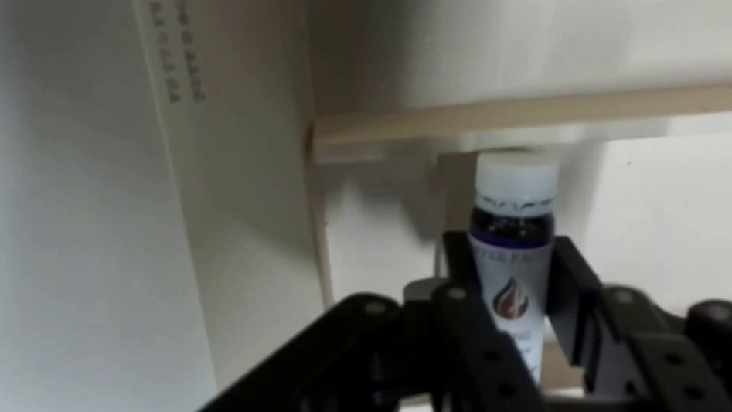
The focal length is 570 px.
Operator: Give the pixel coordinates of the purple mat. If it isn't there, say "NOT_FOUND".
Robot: NOT_FOUND
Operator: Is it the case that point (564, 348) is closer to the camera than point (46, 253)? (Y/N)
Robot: Y
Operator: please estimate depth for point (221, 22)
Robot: 13.8 centimeters
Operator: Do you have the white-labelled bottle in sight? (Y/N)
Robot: Y
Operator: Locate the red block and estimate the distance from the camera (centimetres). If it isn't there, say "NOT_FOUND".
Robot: NOT_FOUND
